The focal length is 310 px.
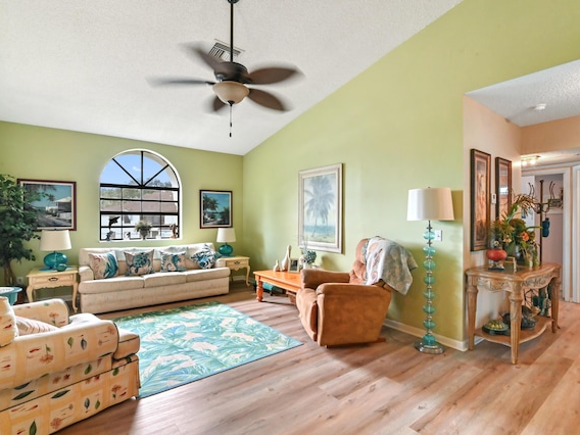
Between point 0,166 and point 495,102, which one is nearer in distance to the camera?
point 495,102

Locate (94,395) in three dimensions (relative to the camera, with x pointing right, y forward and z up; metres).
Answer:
(-1.31, 2.14, -1.20)

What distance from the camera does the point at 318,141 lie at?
4.79 metres

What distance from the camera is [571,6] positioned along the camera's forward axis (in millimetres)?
2392

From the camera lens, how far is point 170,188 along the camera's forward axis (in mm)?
5955

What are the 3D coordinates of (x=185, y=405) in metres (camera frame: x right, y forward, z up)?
(-0.74, 2.24, -1.34)

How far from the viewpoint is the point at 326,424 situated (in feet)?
6.58

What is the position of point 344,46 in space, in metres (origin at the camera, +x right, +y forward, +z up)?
(0.62, 3.49, 1.93)

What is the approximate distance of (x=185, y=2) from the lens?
8.92ft

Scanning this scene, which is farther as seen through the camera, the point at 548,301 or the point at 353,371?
the point at 548,301

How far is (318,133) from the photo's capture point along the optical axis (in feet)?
15.7

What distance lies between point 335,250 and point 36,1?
158 inches

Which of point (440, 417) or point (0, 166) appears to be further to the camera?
point (0, 166)

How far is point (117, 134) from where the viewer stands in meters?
5.20

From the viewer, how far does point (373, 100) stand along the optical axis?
12.9 ft

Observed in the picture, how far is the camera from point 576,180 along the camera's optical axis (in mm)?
4482

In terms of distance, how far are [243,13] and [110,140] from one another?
3553 millimetres

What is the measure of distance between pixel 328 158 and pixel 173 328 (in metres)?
3.06

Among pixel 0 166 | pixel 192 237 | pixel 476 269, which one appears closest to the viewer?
pixel 476 269

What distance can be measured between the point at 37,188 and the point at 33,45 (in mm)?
2490

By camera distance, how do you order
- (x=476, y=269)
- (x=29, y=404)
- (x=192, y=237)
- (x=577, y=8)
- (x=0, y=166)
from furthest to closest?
(x=192, y=237), (x=0, y=166), (x=476, y=269), (x=577, y=8), (x=29, y=404)

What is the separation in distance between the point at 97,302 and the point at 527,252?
5.33 meters

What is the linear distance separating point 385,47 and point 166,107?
3012mm
